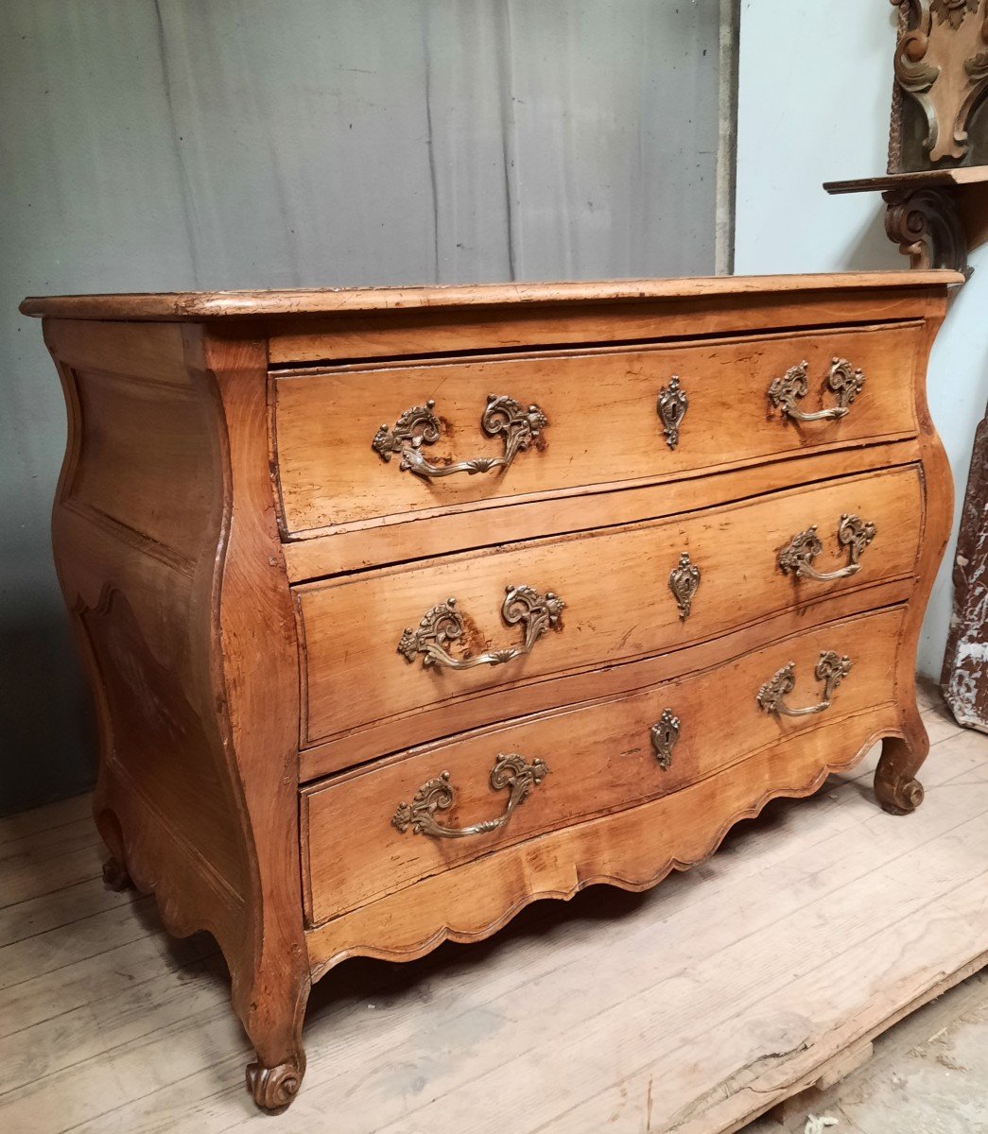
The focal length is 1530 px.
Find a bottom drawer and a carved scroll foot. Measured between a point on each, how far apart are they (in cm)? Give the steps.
Bottom drawer: at (579, 761), depth: about 194.6 cm
Carved scroll foot: at (273, 1026), depth: about 176.8 cm
Gap in the image plane: about 46.2 cm
Depth gap = 194.6 - 176.8 = 17.8 cm
Total distance = sqrt(gap in the image plane^2 + depth gap^2) = sqrt(46.2^2 + 17.8^2) = 49.5 cm
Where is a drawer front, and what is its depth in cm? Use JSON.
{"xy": [572, 419], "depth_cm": 182.6}
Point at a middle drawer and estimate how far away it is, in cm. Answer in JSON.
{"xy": [584, 601], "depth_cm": 187.4}
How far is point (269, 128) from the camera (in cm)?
237.8
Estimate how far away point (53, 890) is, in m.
2.245
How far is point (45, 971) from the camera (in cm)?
206.2
